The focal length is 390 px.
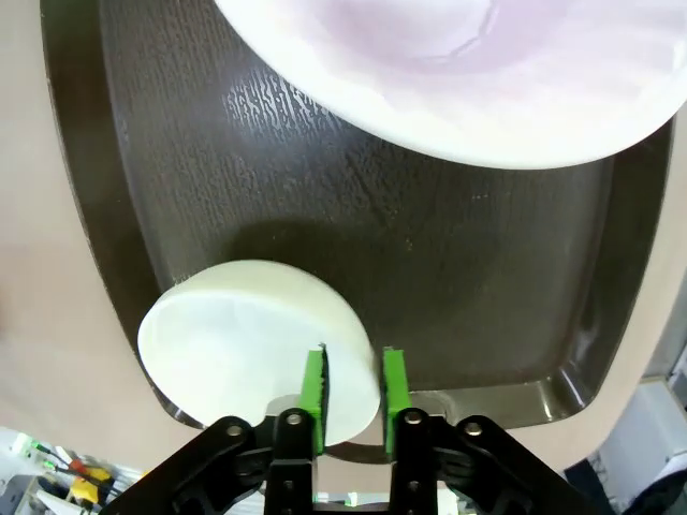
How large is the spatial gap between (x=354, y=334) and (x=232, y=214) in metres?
0.09

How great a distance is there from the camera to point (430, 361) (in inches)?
8.84

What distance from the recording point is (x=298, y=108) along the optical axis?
15.6 cm

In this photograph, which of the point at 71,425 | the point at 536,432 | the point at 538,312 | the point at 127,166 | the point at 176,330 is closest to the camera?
the point at 176,330

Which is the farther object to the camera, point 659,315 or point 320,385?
point 659,315

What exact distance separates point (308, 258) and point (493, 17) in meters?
0.14

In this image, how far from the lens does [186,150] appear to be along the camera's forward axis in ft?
0.55

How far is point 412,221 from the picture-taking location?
0.18 metres

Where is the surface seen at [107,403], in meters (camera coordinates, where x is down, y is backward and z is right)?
(0.121, -0.281, -0.207)

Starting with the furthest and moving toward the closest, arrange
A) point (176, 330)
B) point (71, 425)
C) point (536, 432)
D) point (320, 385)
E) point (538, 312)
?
point (71, 425), point (536, 432), point (538, 312), point (176, 330), point (320, 385)

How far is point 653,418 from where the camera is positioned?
124.4 cm

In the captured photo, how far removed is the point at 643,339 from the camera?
8.55 inches

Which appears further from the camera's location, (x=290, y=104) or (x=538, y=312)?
(x=538, y=312)

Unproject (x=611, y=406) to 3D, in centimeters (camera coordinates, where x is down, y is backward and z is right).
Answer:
(11.6, -25.3, 22.1)

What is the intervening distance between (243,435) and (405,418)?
0.142ft

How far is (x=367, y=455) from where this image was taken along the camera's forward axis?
22.9cm

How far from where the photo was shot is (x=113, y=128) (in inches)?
6.37

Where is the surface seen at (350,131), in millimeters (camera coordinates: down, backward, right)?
(-58, -160, 3)

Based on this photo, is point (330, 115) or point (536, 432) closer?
point (330, 115)

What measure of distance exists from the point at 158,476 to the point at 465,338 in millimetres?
181

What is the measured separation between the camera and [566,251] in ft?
0.60

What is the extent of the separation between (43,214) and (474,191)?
25.1cm

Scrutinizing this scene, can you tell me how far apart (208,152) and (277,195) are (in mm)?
39
